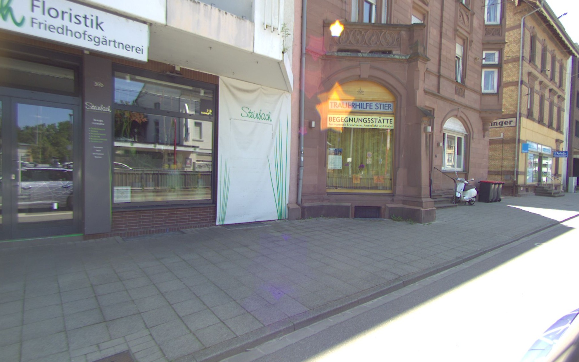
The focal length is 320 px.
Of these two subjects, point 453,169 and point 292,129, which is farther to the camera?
point 453,169

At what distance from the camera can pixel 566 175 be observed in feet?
97.8

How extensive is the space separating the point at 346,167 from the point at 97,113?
22.4 feet

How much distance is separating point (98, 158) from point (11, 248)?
5.86 feet

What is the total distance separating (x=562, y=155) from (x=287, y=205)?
96.4ft

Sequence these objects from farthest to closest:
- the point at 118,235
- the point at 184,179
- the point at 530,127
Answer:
1. the point at 530,127
2. the point at 184,179
3. the point at 118,235

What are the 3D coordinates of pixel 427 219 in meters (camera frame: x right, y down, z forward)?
(3.86, 1.04, 8.89)

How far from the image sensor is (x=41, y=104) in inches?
205

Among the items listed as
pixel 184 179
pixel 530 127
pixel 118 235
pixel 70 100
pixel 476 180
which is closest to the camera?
pixel 70 100

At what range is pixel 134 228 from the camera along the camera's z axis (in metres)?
6.13

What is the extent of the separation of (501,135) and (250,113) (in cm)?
2137

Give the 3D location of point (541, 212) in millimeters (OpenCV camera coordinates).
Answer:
(9769, 1181, 12271)

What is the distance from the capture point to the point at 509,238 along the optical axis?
24.9ft

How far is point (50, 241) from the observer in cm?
527

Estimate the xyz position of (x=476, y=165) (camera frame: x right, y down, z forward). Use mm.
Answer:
(9603, -754, 16230)

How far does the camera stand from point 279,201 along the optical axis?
832cm

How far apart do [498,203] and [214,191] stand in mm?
14233

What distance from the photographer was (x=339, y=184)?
10.1m

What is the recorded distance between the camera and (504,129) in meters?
21.9

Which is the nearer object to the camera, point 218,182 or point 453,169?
point 218,182

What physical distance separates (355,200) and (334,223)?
1427 millimetres

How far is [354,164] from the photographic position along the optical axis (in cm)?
1001

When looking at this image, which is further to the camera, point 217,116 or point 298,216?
point 298,216
